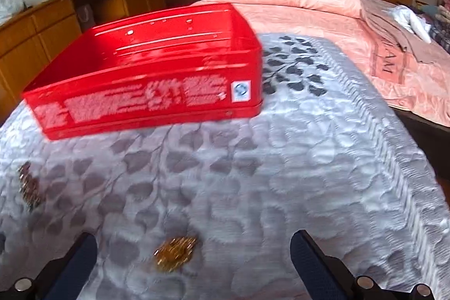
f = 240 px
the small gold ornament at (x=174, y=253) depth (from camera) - 141 mm
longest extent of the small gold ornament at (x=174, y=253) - 31 mm
